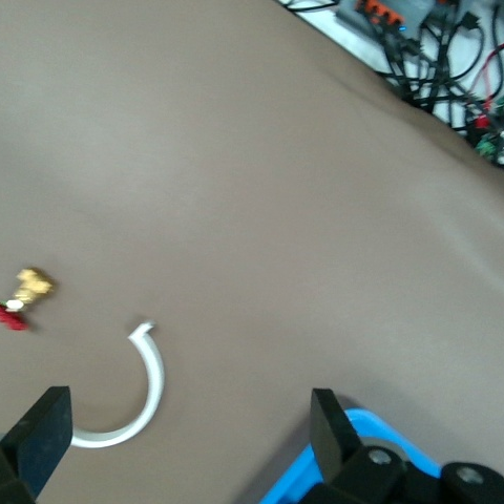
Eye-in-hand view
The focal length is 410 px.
Question: Should you shift left or right to be lined up with the red handle seen at (8, 316)?
A) left
B) right
Answer: A

Question: Tell me the distance between the camera and the red handle seen at (8, 316).
A) 23.4 centimeters
B) 47.9 centimeters
Answer: B

